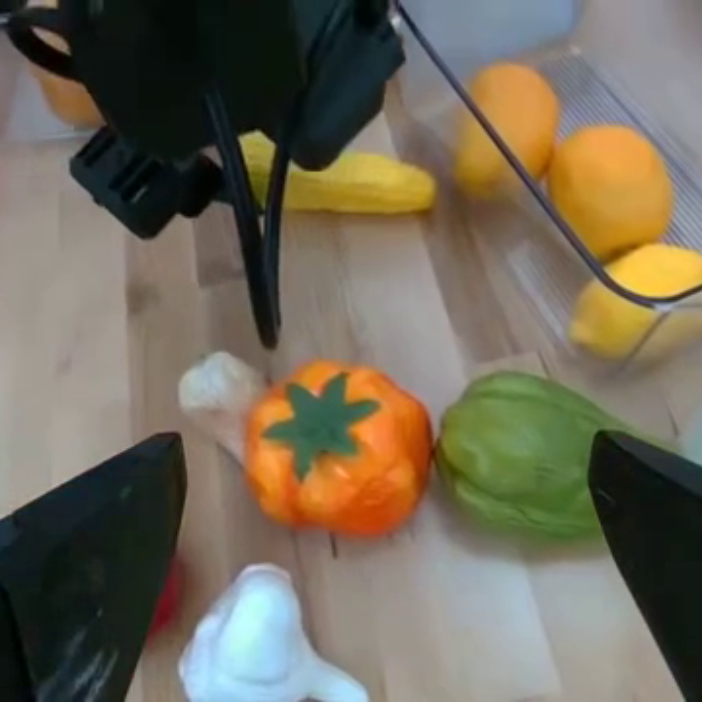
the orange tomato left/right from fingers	left: 7 millimeters
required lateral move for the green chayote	right
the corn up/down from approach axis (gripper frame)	up: 20 millimeters
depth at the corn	352 millimeters
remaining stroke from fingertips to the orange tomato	120 millimeters
